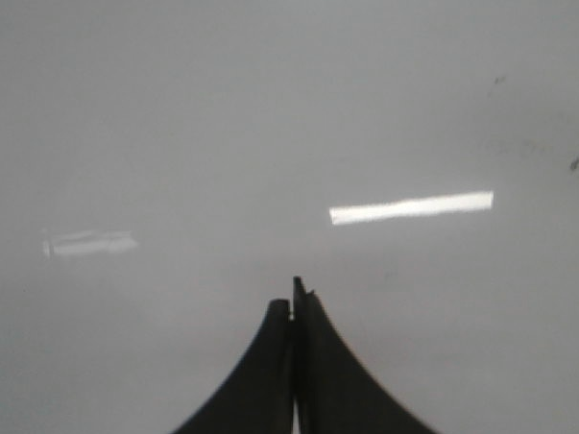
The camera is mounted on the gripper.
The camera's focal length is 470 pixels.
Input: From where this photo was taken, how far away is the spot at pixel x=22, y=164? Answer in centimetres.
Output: 44.1 centimetres
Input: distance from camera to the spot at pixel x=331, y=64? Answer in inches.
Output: 15.8 inches
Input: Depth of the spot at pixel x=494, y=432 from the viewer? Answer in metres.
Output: 0.337 metres
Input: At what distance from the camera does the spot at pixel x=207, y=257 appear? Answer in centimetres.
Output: 40.1 centimetres
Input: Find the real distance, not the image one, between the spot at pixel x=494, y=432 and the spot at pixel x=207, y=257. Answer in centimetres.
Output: 25.0 centimetres
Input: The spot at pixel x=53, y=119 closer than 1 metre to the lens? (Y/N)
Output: Y
